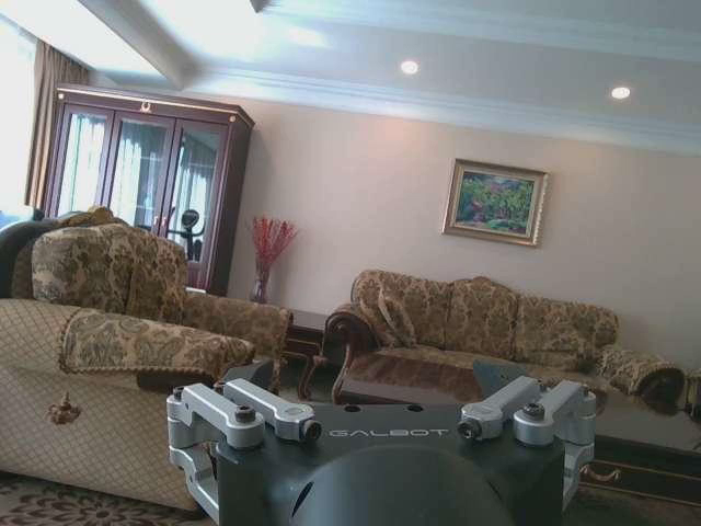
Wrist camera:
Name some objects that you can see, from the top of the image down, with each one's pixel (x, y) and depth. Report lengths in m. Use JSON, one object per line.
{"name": "brown curtain", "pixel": [52, 67], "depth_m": 3.522}
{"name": "dark wooden glass cabinet", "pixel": [172, 168], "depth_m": 3.459}
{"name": "framed landscape painting", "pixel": [490, 202], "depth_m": 3.659}
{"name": "red dried flower", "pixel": [271, 237], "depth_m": 3.683}
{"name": "glass vase", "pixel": [259, 292], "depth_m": 3.625}
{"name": "patterned throw pillow", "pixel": [394, 313], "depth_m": 2.929}
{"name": "brown floral sofa", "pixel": [99, 318], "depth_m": 1.448}
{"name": "patterned throw pillow", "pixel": [383, 332], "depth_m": 2.934}
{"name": "dark wooden side table", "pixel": [305, 336], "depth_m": 2.958}
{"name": "brown floral sofa", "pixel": [404, 338], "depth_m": 2.946}

